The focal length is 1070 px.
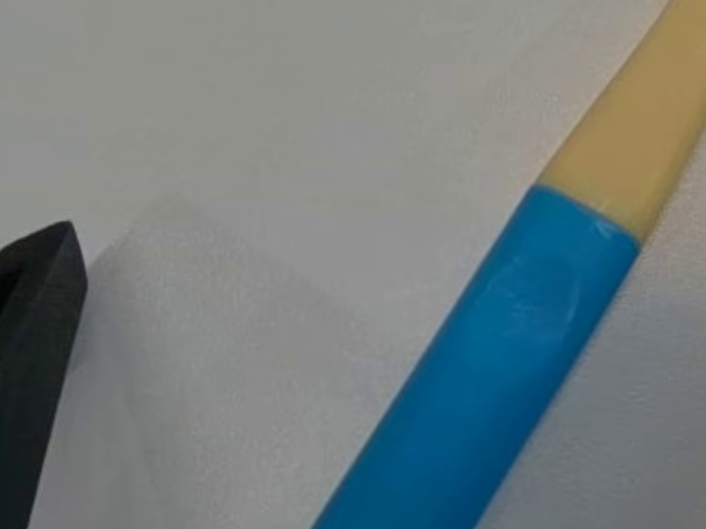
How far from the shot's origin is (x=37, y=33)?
0.133m

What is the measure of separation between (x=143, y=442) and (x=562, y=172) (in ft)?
0.182

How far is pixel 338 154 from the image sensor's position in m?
0.125

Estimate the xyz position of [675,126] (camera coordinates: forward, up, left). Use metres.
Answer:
(0.112, 0.015, -0.034)

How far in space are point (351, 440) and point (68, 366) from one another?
34 millimetres

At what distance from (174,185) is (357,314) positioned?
27 millimetres

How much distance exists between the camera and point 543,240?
4.15 inches

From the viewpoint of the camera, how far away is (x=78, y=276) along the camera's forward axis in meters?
0.122

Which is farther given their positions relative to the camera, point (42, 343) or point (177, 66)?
point (177, 66)

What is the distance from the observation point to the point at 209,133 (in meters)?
0.127

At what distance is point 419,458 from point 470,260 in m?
0.028

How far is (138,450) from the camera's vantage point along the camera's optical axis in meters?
0.122

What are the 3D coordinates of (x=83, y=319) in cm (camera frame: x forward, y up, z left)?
(12.5, -0.7, 3.1)

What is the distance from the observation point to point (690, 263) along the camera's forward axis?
0.383ft

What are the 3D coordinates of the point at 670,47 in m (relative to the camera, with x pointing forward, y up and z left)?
(0.113, 0.023, -0.034)

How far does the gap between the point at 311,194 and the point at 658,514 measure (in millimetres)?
53

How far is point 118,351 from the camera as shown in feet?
0.407

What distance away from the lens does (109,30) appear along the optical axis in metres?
0.132

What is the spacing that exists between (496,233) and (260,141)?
0.030 metres
